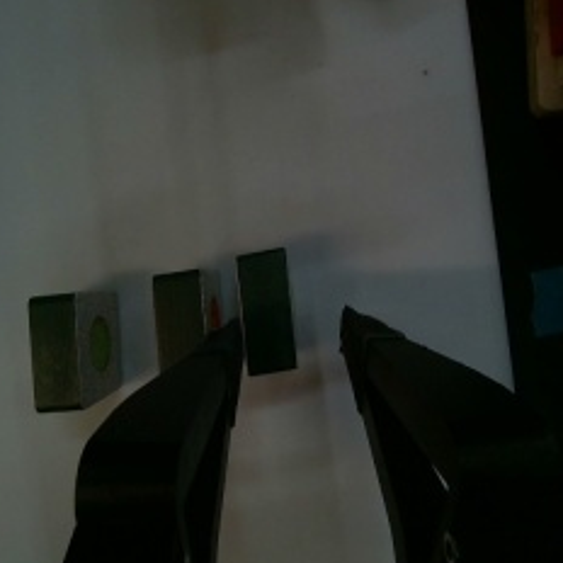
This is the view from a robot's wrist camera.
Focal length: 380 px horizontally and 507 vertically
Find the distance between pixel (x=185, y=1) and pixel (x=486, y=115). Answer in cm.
about 15.3 centimeters
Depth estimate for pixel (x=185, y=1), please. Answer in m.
about 0.188 meters
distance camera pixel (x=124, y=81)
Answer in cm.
about 18.9 centimeters
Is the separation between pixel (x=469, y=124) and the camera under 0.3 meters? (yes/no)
yes
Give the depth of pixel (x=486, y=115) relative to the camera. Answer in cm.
about 18.3 centimeters
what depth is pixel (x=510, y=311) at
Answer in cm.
about 18.3 centimeters
